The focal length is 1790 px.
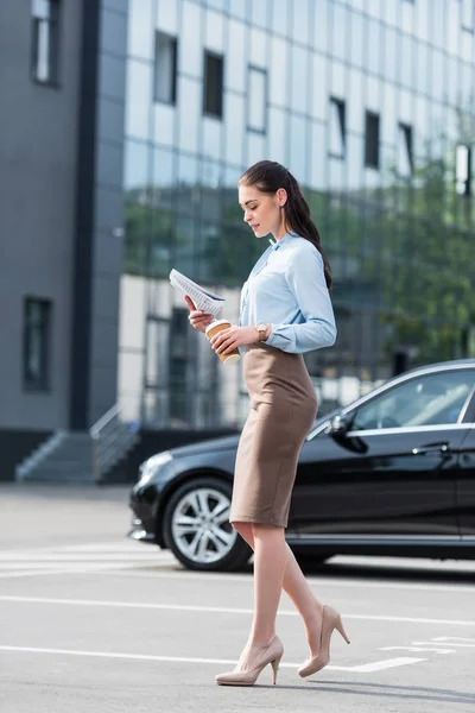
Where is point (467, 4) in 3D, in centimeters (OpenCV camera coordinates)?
(732, -1121, 5697)

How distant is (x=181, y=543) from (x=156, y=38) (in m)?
27.7

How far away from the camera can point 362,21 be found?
163 ft

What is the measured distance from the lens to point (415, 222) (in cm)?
5278

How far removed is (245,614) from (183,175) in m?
31.0

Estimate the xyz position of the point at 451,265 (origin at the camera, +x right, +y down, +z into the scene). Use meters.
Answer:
(6.53, -2.77, 54.50)

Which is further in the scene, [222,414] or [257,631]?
[222,414]

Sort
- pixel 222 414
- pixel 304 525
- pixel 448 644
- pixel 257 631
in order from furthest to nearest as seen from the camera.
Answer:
pixel 222 414 > pixel 304 525 > pixel 448 644 > pixel 257 631

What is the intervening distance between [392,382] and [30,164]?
77.2 ft

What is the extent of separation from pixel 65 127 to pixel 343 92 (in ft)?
44.1

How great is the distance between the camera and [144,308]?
38969 mm

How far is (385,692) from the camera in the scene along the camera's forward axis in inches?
270

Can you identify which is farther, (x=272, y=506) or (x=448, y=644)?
(x=448, y=644)

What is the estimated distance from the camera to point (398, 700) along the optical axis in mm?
6625

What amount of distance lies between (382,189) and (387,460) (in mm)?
38626

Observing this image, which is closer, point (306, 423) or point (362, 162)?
point (306, 423)

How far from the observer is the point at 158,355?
3916 centimetres

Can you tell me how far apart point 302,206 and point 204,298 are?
0.58 meters

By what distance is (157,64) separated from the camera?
39688 mm

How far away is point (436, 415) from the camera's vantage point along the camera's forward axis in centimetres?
1267

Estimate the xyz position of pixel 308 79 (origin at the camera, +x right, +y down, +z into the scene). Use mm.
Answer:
(1832, -7188, 46375)

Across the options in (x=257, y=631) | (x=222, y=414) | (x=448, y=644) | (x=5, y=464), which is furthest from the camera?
(x=222, y=414)

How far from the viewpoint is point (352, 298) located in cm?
4875
